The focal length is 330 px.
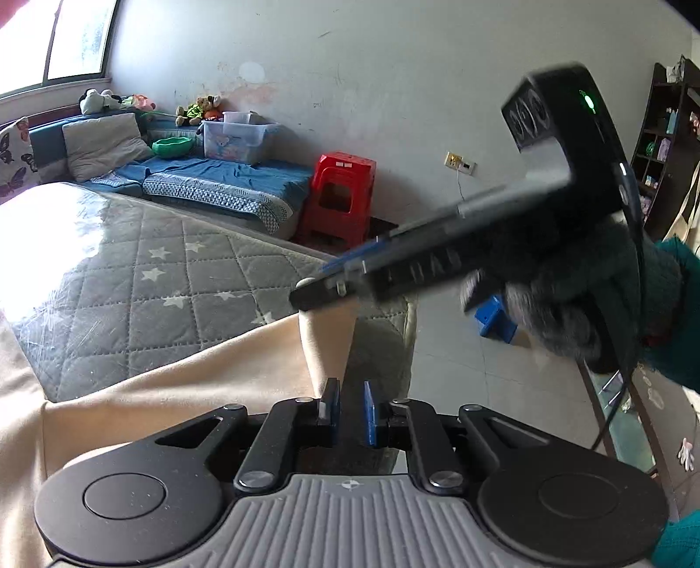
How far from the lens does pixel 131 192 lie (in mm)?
1248

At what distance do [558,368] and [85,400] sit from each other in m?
1.84

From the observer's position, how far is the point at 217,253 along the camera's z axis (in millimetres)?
297

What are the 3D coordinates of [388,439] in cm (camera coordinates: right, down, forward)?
(1.2, 4.2, 9.6)

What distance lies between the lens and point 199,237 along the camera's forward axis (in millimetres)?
318

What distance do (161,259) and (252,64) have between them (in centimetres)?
197.3

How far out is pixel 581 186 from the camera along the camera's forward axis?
11.2 cm

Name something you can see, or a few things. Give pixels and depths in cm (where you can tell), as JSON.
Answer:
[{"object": "small blue stool", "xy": [497, 317], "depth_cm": 145.0}, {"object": "beige garment", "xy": [184, 385], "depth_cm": 15.8}, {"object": "clear plastic box", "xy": [236, 140]}, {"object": "red stool", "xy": [339, 197], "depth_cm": 167.1}, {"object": "dark shelf", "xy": [665, 144]}, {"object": "green bowl", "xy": [173, 147], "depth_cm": 154.7}]

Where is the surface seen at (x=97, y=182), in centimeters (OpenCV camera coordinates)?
(-132.2, -64.4, 120.7)

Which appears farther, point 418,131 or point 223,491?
point 418,131

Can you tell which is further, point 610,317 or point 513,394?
point 513,394

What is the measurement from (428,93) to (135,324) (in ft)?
6.04

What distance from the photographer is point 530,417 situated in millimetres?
1146

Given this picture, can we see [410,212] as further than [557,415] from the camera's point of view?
Yes

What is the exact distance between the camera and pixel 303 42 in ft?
4.63

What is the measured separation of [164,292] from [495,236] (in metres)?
0.24

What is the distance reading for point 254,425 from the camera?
8.8 cm

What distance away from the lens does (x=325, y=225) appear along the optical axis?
1.70 m
